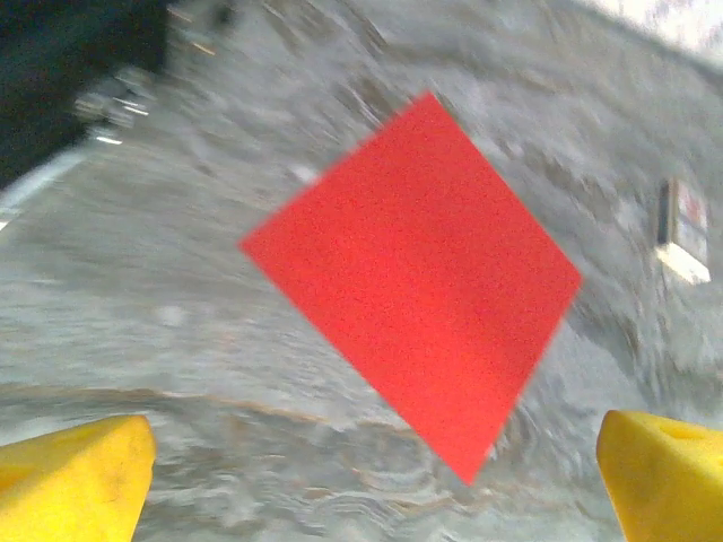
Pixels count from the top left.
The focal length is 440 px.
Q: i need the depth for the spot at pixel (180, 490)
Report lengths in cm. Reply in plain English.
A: In this image, the depth of the spot at pixel (180, 490) is roughly 19.8 cm.
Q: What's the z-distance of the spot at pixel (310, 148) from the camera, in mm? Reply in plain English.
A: In this image, the depth of the spot at pixel (310, 148) is roughly 276 mm.
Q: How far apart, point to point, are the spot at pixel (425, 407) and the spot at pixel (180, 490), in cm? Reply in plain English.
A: As the crow flies, the spot at pixel (425, 407) to the spot at pixel (180, 490) is 13.8 cm.
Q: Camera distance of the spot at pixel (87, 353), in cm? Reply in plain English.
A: From the viewpoint of this photo, the spot at pixel (87, 353) is 19.6 cm away.
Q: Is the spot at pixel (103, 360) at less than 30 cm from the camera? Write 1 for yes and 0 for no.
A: 1
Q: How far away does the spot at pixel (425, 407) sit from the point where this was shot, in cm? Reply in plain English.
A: Relative to the camera, the spot at pixel (425, 407) sits at a depth of 26.5 cm.
